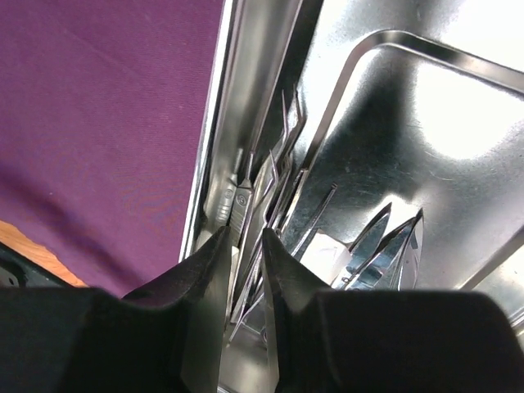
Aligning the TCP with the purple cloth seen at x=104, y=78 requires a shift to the left.
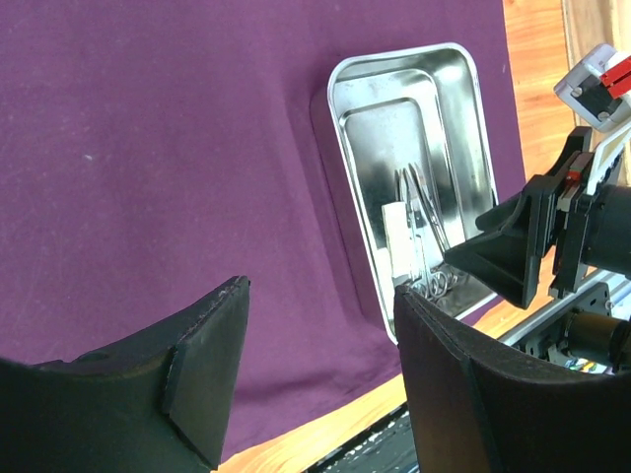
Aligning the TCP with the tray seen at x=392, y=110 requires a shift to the right.
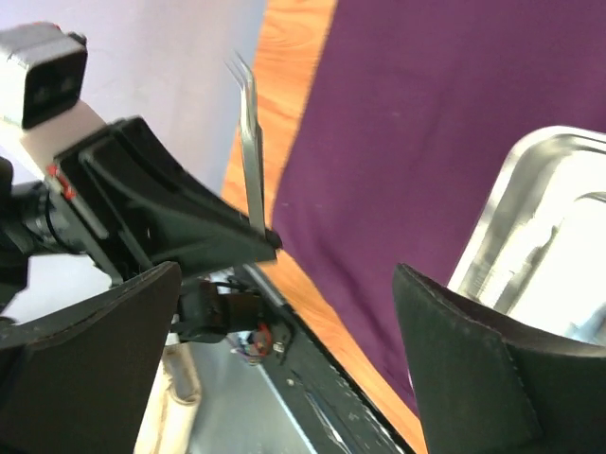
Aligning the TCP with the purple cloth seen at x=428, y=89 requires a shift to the right.
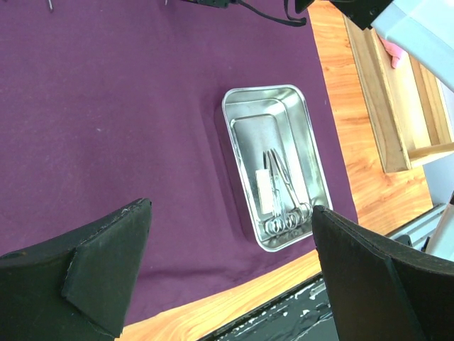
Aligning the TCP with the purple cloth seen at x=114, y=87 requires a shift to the left.
